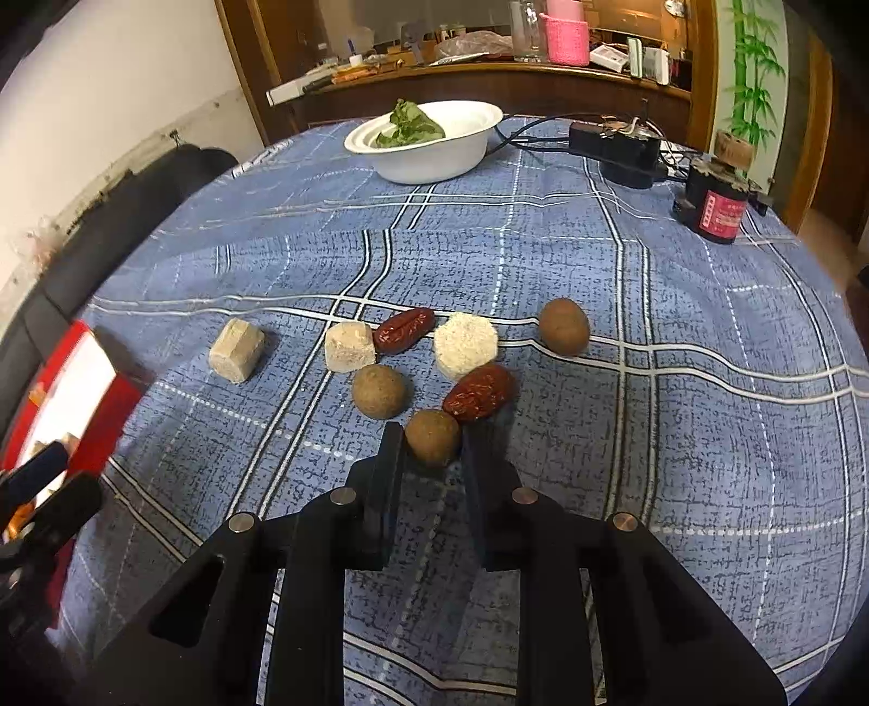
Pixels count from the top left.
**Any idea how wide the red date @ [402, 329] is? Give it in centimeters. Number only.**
1.7

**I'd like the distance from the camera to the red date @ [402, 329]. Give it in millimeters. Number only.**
158

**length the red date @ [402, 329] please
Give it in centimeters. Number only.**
3.3

